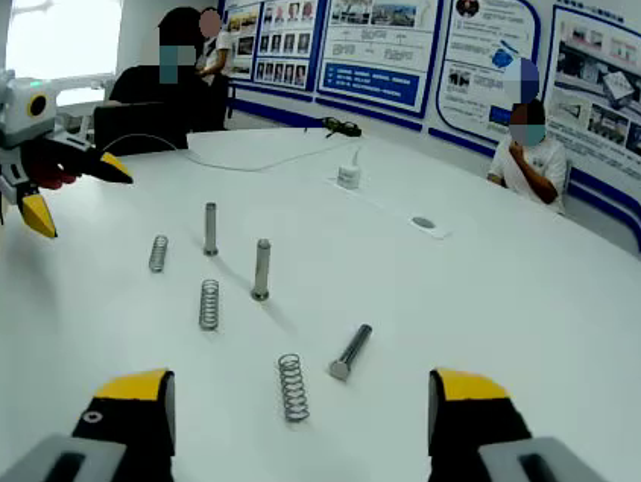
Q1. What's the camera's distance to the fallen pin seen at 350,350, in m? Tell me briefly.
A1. Roughly 0.23m from the viewpoint.

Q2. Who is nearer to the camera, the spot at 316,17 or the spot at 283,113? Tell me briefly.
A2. the spot at 316,17

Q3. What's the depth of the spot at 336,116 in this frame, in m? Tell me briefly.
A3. I'd say 2.76m.

